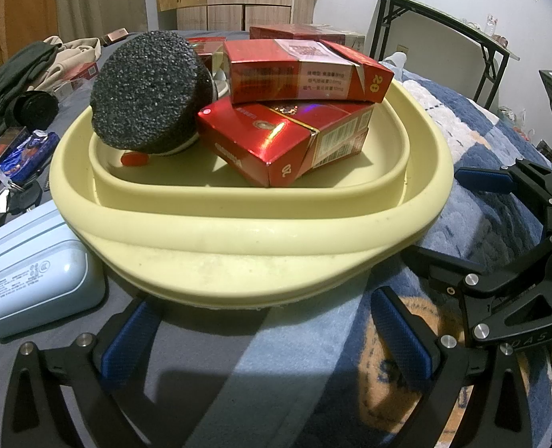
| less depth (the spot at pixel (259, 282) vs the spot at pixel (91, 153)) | The spot at pixel (259, 282) |
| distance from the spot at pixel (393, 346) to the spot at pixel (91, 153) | 6.9in |
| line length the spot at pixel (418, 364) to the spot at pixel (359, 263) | 1.7in |
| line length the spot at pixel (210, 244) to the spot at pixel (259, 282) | 0.7in |
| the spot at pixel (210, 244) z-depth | 2.7in |
